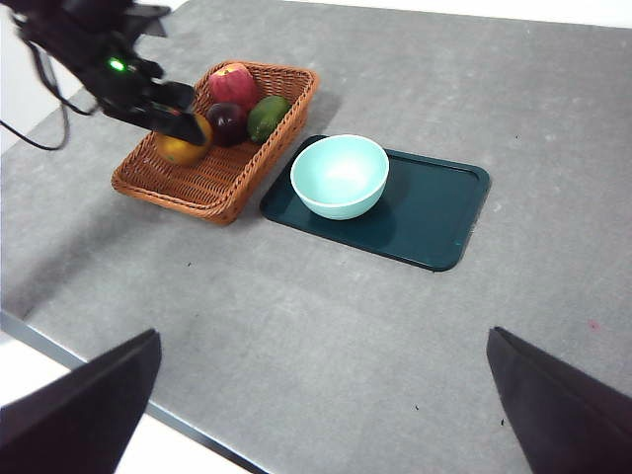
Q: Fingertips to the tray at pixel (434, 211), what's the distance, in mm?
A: 445
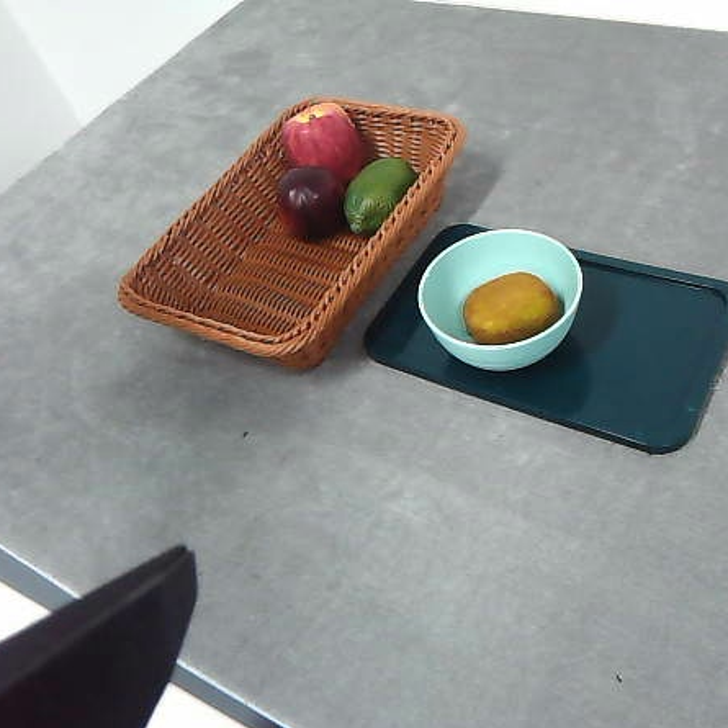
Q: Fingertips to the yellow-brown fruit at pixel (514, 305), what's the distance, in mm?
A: 426
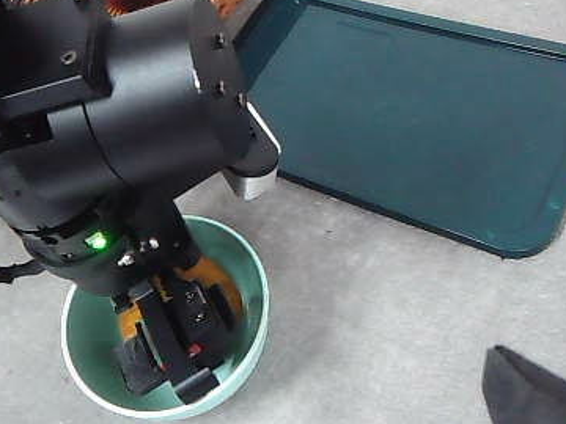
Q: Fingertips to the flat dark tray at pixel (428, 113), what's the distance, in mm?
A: 392
